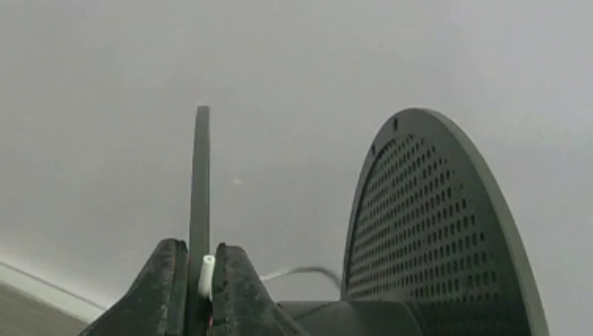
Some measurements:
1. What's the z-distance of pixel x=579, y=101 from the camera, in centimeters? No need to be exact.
About 56 cm
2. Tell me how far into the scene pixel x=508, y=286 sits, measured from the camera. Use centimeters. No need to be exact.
About 14 cm
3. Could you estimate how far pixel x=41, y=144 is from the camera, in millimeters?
About 602 mm
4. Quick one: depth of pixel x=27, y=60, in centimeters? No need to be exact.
About 55 cm
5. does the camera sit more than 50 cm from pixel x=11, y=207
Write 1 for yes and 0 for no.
1
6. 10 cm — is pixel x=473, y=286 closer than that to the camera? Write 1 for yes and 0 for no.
0
